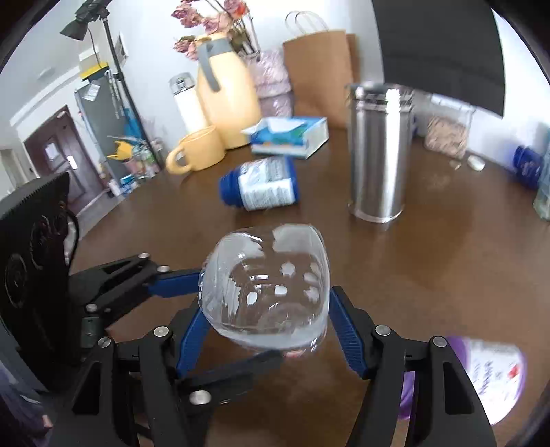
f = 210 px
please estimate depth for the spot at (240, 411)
11.6 cm.
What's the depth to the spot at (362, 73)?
37.6 cm.
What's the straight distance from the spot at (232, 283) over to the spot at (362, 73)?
55.4 cm.
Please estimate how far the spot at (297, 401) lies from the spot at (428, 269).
16.6 cm.
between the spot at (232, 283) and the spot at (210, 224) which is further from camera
The spot at (210, 224).
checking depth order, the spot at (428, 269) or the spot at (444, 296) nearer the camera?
The spot at (444, 296).
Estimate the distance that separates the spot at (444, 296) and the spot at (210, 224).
29.2 cm.
